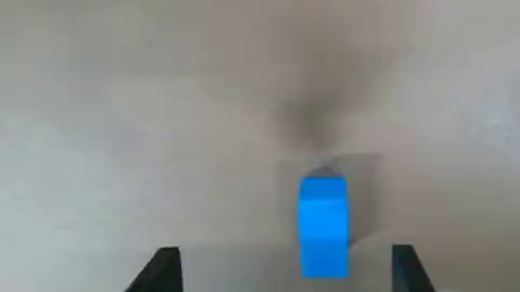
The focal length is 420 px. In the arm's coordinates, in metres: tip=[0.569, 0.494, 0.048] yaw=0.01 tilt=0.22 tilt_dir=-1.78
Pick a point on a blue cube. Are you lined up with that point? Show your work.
Blue cube: at (322, 227)
Where the gripper would land: (298, 198)
Offset right in the picture ≈ 0.012 m
Offset up in the picture ≈ 0.004 m
Picture right, in the arm's axes = (cos(yaw), sin(yaw)) = (cos(0.01), sin(0.01)) = (1.000, 0.010)
Picture up, in the arm's axes = (-sin(yaw), cos(yaw)) = (-0.010, 1.000)
Move = offset right * picture right + offset up * picture up = 0.012 * (1.000, 0.010) + 0.004 * (-0.010, 1.000) = (0.012, 0.004) m
New position = tip + move = (0.569, 0.494) + (0.012, 0.004) = (0.581, 0.498) m
Length of the move = sqrt(0.012^2 + 0.004^2) = 0.013 m
Lined up (within 0.02 m)? 0.013 < 0.02, so yes
